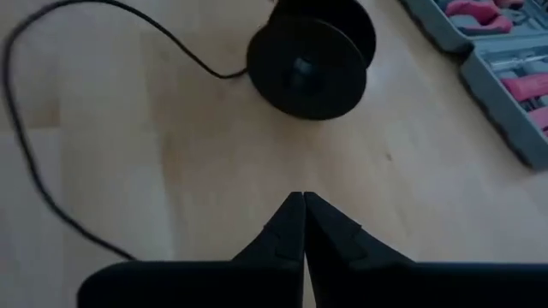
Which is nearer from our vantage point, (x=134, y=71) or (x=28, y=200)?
(x=28, y=200)

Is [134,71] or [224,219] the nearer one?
[224,219]

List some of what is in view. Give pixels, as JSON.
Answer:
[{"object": "cord", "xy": [34, 169]}]

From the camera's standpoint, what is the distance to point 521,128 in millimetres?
226

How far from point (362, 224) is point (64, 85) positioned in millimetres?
183

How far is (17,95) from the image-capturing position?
139 mm

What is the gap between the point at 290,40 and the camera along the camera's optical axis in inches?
5.68

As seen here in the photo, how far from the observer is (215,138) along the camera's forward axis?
0.16m

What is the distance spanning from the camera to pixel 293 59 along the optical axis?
152 mm

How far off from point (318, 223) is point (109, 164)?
113mm

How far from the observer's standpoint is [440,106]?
0.24 metres

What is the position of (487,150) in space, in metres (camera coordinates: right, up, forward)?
(0.175, 0.005, 0.230)

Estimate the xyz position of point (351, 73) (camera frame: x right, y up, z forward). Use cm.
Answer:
(4.0, 4.4, 14.8)

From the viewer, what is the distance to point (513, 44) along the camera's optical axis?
0.27 meters

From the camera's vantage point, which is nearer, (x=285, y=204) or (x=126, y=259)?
(x=285, y=204)

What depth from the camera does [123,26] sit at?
6.96 inches

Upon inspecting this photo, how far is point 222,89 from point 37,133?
0.10m

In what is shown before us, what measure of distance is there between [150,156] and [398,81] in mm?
202
